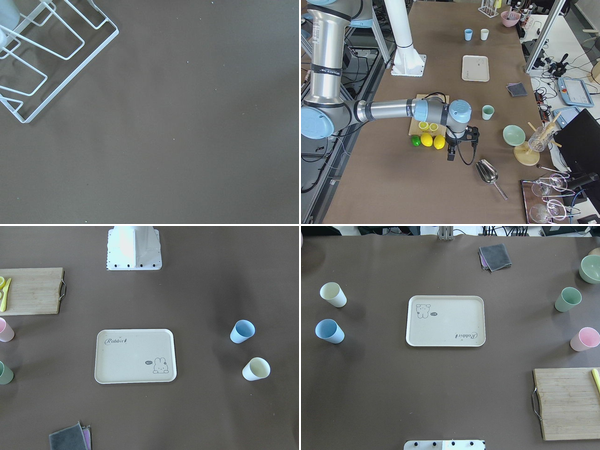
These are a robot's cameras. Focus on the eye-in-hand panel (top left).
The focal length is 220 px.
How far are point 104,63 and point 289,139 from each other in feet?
1.093

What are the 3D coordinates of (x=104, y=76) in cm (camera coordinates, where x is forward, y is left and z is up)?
(37.4, 7.7, 6.4)

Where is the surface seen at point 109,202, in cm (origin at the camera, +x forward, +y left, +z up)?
(36.4, 6.7, -14.9)

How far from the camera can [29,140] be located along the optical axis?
1.229 feet

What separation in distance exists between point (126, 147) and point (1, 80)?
0.251m

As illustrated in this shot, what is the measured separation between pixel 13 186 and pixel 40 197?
5.3cm

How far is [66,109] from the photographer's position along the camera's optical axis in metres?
0.374

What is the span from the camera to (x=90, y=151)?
36.9 centimetres

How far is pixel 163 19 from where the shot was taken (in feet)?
1.225

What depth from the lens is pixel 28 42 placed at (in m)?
0.381

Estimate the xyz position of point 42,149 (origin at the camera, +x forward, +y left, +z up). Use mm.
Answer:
(373, 184, -62)

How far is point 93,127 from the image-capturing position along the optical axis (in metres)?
0.371

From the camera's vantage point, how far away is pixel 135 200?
36.2 centimetres

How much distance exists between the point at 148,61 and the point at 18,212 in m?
0.342

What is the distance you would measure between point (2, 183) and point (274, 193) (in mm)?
457

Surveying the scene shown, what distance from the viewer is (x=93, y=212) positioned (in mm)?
365

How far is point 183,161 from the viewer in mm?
362

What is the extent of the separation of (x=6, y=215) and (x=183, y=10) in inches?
18.29

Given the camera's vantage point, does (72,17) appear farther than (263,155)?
Yes
